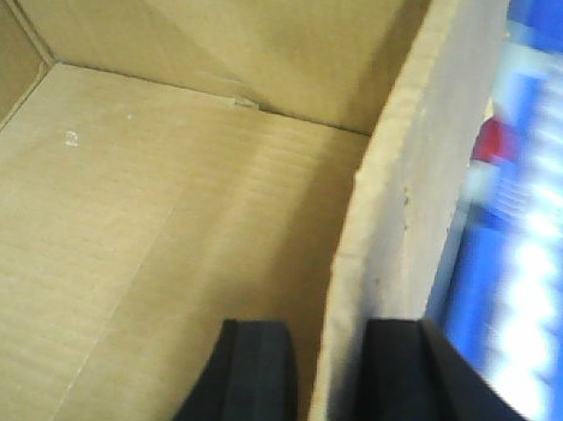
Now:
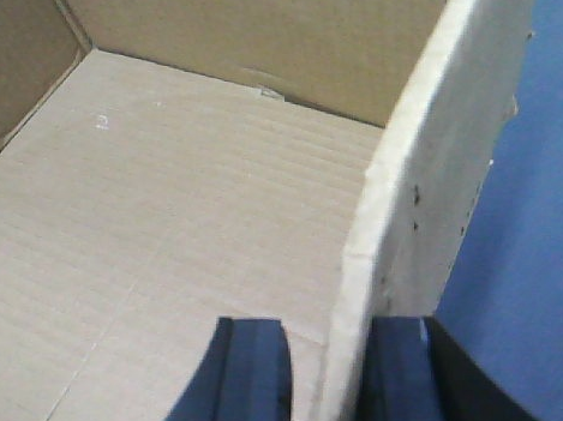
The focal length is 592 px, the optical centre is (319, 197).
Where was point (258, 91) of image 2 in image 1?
[232, 101]
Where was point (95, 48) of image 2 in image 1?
[58, 62]
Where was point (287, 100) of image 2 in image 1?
[261, 108]
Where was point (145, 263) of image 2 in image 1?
[123, 285]
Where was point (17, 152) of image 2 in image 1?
out of view
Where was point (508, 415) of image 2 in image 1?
on the gripper
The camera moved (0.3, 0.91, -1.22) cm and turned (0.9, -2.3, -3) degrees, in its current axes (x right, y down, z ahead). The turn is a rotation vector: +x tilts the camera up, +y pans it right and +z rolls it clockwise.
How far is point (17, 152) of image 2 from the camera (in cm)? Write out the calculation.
Match in image 1: out of view, so can't triangulate
Depth by eye ≈ 37.2 cm
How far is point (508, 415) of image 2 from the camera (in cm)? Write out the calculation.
Match in image 1: it moves with the camera, so can't triangulate
Depth by eye ≈ 7.7 cm
